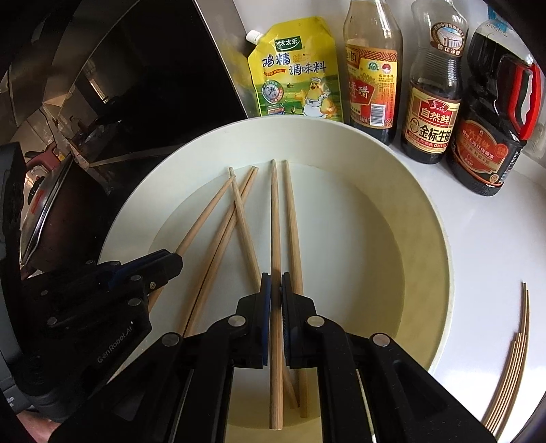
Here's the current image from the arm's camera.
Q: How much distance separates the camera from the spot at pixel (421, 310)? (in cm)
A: 10.0
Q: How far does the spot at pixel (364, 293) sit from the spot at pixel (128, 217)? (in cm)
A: 24.2
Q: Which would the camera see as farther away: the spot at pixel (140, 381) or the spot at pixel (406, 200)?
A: spot at pixel (406, 200)
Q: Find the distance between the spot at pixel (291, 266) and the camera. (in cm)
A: 16.6
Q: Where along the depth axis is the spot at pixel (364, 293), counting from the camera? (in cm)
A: 14.3
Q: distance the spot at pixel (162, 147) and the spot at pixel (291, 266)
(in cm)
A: 38.7
